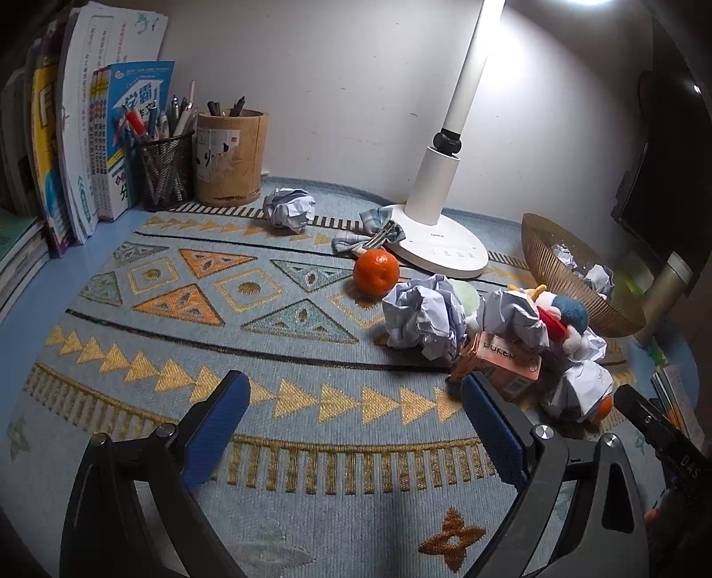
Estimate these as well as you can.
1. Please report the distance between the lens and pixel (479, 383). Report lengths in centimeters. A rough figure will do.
10 centimeters.
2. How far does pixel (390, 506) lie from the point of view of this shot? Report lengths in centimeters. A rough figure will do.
12 centimeters.
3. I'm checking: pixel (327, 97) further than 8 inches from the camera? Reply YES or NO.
YES.
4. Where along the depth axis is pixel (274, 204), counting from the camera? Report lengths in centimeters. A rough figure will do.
28 centimeters.
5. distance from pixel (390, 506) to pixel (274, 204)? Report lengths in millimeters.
288 millimeters.
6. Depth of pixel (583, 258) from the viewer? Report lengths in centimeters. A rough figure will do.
38 centimeters.
